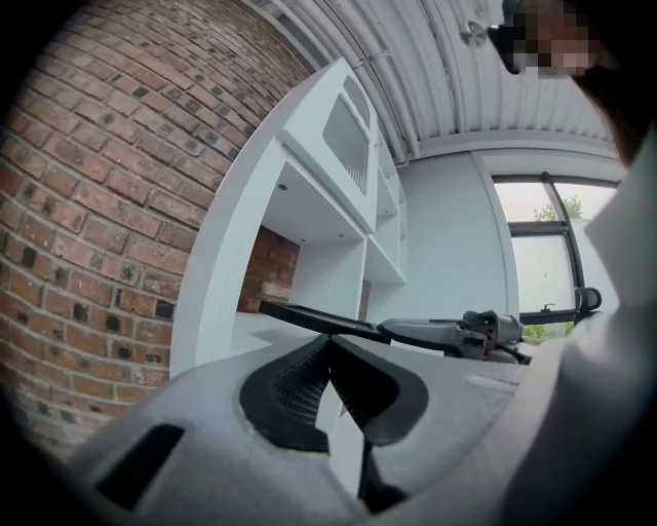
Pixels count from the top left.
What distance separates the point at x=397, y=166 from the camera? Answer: 1414 mm
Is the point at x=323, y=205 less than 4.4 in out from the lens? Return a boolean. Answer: False
